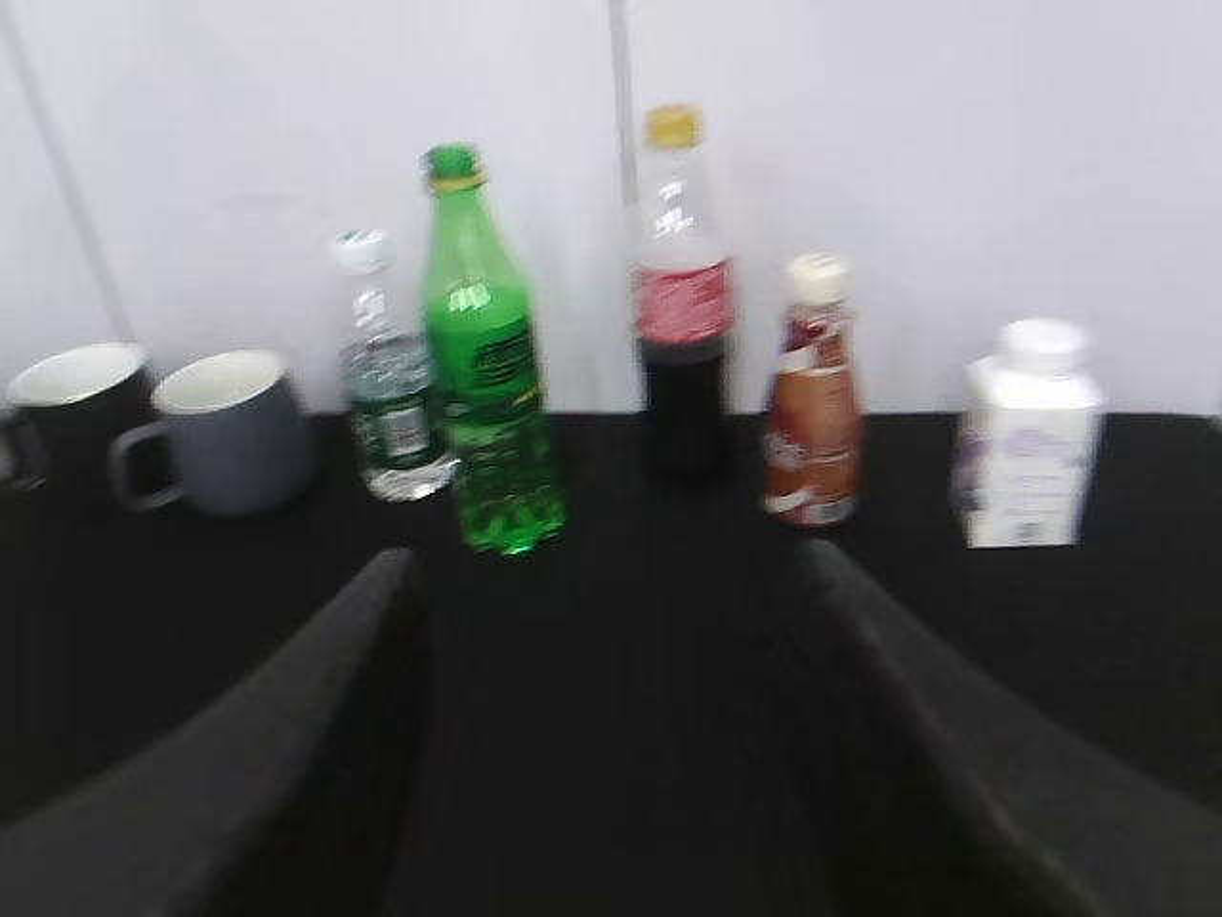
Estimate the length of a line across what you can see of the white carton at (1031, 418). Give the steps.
Physical size ≈ 12.1 cm
Edges: (1012, 547), (1047, 318)
Size in the image = √((1047 − 1012)² + (547 − 318)²) = 232 px
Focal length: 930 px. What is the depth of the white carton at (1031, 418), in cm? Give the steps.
Distance from the camera = focal length × physical size / size in the image = 930 × 12.1 / 232 = 48.5 cm
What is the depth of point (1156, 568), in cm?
47.4
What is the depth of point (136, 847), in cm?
6.3
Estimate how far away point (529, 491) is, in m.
0.525
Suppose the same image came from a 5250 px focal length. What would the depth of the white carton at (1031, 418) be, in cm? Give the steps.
Distance from the camera = focal length × physical size / size in the image = 5250 × 12.1 / 232 = 273.8 cm
